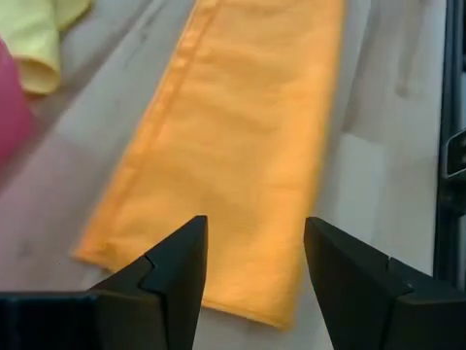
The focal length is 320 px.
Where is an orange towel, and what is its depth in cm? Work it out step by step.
Location: (221, 160)
Edges: (145, 115), (319, 166)
Span in the image = √((319 − 145)² + (166 − 115)²) = 181 px
True span ≈ 15.4 cm
Depth = focal length × true span ÷ span in the image = 320 × 15.4 ÷ 181 = 27.2 cm
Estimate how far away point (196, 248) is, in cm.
8.2
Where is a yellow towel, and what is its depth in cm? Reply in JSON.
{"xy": [27, 22], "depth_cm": 26.3}
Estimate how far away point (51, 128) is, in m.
0.247
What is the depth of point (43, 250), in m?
0.208
